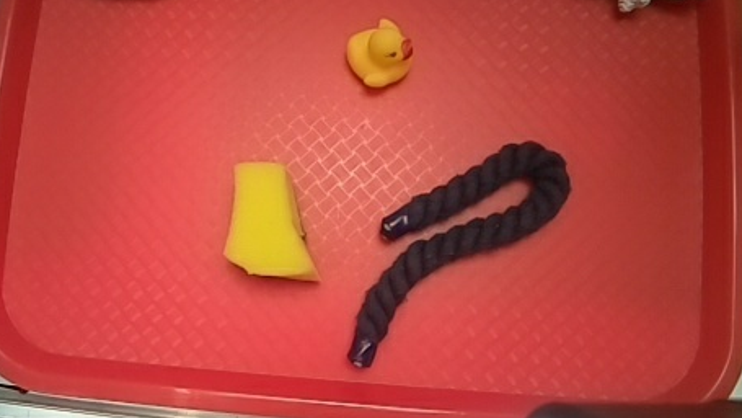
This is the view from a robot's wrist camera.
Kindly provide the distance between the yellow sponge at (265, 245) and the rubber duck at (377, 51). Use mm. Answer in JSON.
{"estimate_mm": 117}

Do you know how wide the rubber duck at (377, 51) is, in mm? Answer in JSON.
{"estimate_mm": 32}

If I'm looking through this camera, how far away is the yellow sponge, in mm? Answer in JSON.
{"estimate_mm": 259}

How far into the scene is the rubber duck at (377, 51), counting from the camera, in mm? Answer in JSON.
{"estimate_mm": 275}

